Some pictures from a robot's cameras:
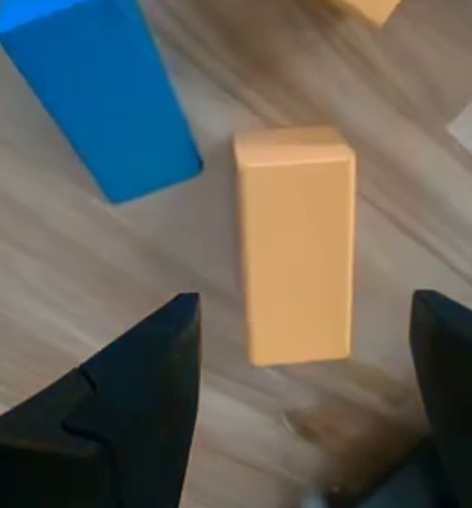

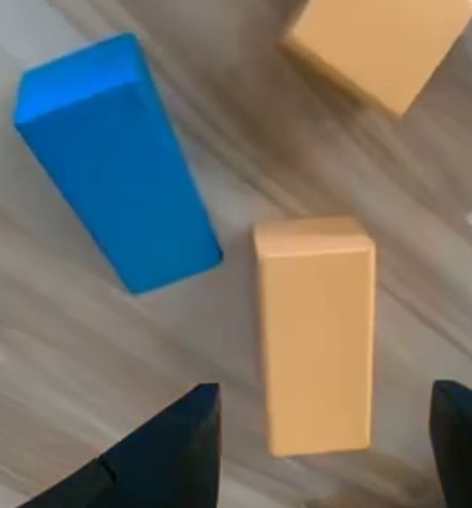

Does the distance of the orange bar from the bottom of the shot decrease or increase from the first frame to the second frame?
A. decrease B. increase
A.
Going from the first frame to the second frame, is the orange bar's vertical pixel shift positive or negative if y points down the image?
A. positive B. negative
A.
